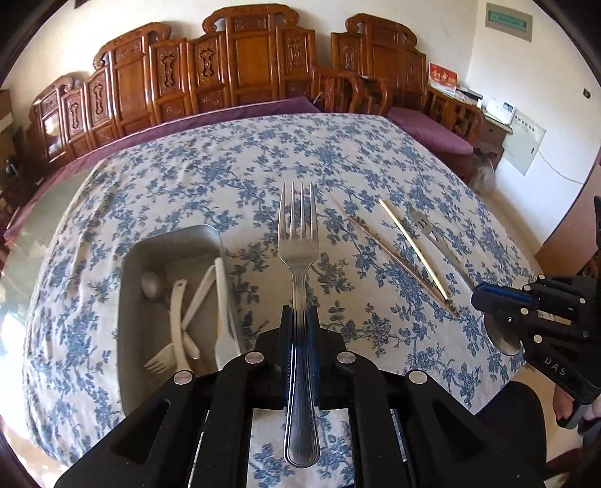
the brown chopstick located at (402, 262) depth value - 28.6 cm.
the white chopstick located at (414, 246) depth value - 30.4 cm.
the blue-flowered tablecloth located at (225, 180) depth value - 38.3 cm.
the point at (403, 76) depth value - 107.0 cm.
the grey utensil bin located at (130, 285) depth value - 20.8 cm.
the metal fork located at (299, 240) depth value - 15.2 cm.
